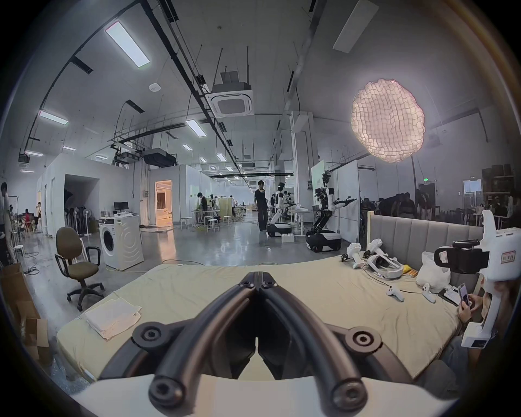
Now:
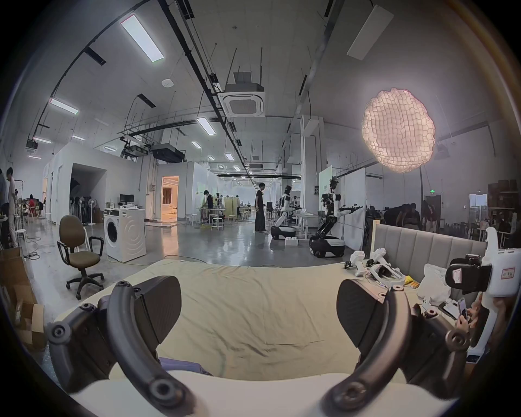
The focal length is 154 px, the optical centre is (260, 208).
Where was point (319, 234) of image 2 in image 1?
[315, 229]
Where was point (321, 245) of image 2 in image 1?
[318, 239]
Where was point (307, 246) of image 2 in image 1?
[304, 242]
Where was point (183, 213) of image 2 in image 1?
[178, 217]
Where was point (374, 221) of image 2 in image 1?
[369, 213]
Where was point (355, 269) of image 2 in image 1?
[353, 262]
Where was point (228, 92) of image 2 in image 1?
[216, 92]
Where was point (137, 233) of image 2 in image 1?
[133, 240]
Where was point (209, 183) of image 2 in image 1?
[203, 185]
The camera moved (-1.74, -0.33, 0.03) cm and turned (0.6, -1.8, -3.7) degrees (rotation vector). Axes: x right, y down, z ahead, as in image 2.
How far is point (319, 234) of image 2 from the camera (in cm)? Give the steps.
Same point in image 1: (315, 229)
Lens distortion: small
With the camera's turn undone = (315, 229) rotated by (-0.6, 1.8, 3.7) degrees = (319, 235)
Parallax in y = 235 - 234 = 1 px, too small to triangulate
Estimated depth ~ 284.2 cm
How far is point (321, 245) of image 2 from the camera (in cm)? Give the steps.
Same point in image 1: (318, 239)
Lens distortion: small
With the camera's turn undone = (318, 239) rotated by (-0.6, 1.8, 3.7) degrees = (322, 245)
Parallax in x = 322 - 321 = 1 px, too small to triangulate
Estimated depth ~ 267.0 cm
